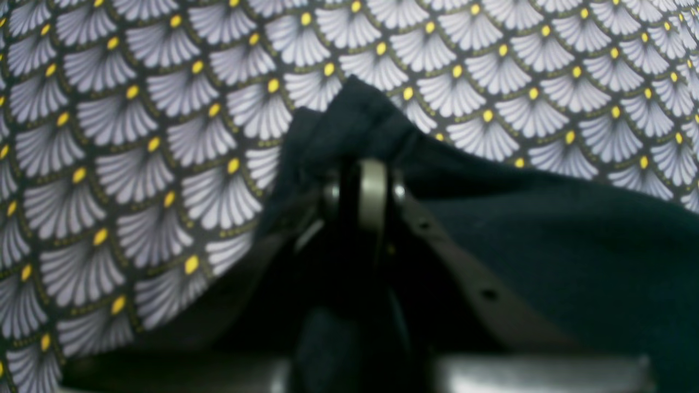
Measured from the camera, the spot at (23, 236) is 15 centimeters away.
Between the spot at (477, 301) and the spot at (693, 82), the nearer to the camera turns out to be the spot at (477, 301).
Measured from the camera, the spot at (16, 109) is 16 centimeters away.
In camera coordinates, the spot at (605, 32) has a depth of 18 centimeters.
